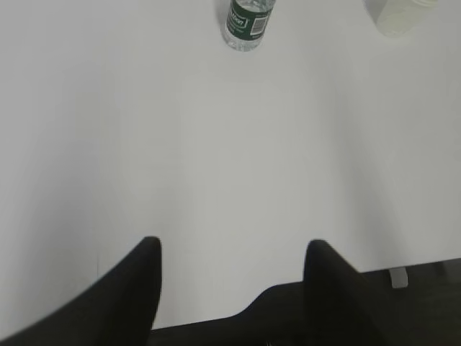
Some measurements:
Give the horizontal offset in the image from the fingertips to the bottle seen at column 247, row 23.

right: 1.7 cm

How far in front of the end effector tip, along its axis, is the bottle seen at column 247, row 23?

roughly 39.8 cm

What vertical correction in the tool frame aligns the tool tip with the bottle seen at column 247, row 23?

up: 7.3 cm

